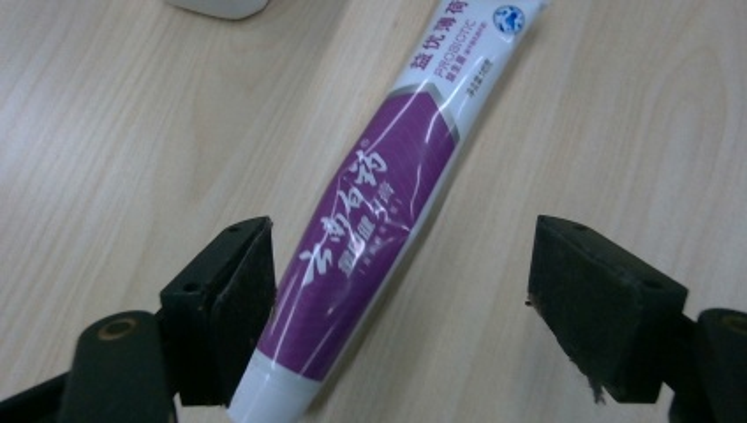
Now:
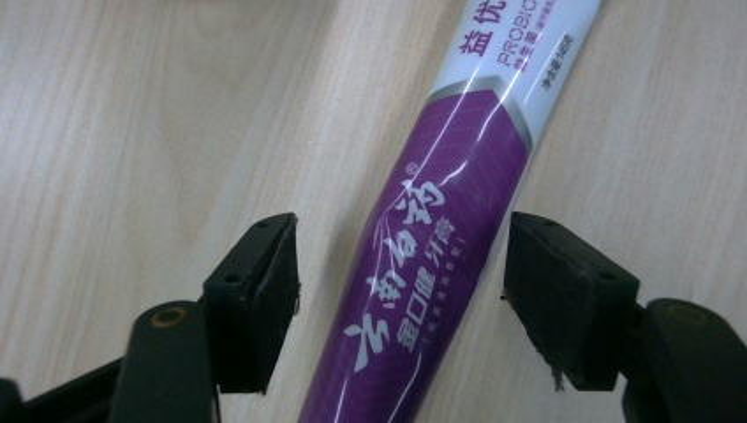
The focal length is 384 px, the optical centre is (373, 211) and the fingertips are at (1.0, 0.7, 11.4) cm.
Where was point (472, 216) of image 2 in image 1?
[409, 184]
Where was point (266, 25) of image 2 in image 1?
[280, 47]
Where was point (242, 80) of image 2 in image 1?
[256, 84]
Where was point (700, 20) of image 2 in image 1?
[599, 63]
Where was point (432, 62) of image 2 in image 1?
[397, 79]
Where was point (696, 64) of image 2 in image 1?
[596, 93]
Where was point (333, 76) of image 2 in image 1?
[323, 85]
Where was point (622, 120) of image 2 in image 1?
[539, 131]
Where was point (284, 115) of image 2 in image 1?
[283, 111]
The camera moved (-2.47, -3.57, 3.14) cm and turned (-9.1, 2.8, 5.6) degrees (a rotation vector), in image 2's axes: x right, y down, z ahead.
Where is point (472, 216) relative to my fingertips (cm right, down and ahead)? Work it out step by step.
Match in image 1: (409, 184)
Lens distortion: small
Without the rotation = (409, 184) rotated by (9.1, -2.8, -5.6) degrees = (385, 119)
Parallax in y = 119 - 216 = -97 px
Pixels from centre = 119 - 211 = -92 px
Depth = (focal length · move down - pixels from centre · move ahead) / parallax = (384 · (-3.57) - (-92) · 3.14) / (-97) = (-1370.88 - (-288.88)) / (-97) = -1082 / (-97) = 11.2 cm
Right of the camera = (x - centre x) · depth / focal length = (472 - 373) · 11.2 / 384 = 2.9 cm
Down from the camera = (y - centre y) · depth / focal length = (216 - 211) · 11.2 / 384 = 0.1 cm
Offset = (right, down, depth) - fingertips = (2.9, 0.1, 11.2) - (1.0, 0.7, 11.4) = (1.9, -0.6, -0.2) cm
Between the fingers? yes
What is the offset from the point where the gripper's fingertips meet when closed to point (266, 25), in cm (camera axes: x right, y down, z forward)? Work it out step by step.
Match in image 1: (280, 47)
Lens distortion: small
Without the rotation = (280, 47) rotated by (9.1, -2.8, -5.6) degrees = (231, -22)
Parallax in y = -22 - 25 = -47 px
Pixels from centre = -22 - 211 = -233 px
Depth = (focal length · move down - pixels from centre · move ahead) / parallax = (384 · (-3.57) - (-233) · 3.14) / (-47) = (-1370.88 - (-731.62)) / (-47) = -639.26 / (-47) = 13.6 cm
Right of the camera = (x - centre x) · depth / focal length = (266 - 373) · 13.6 / 384 = -3.8 cm
Down from the camera = (y - centre y) · depth / focal length = (25 - 211) · 13.6 / 384 = -6.6 cm
Offset = (right, down, depth) - fingertips = (-3.8, -6.6, 13.6) - (1.0, 0.7, 11.4) = (-4.8, -7.3, 2.2) cm
Between the fingers? no
